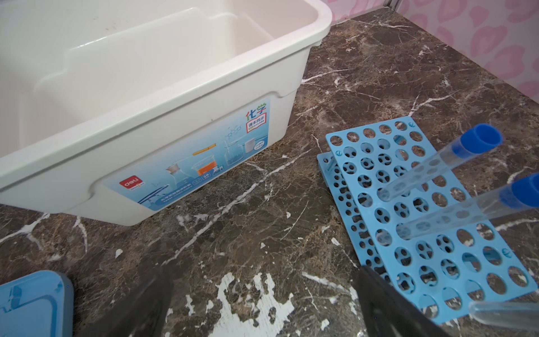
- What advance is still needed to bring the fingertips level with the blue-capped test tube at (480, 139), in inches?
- about 1.8 in
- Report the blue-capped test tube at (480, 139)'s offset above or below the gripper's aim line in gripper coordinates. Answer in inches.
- 2.0 in up
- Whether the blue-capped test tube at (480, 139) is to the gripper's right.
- yes
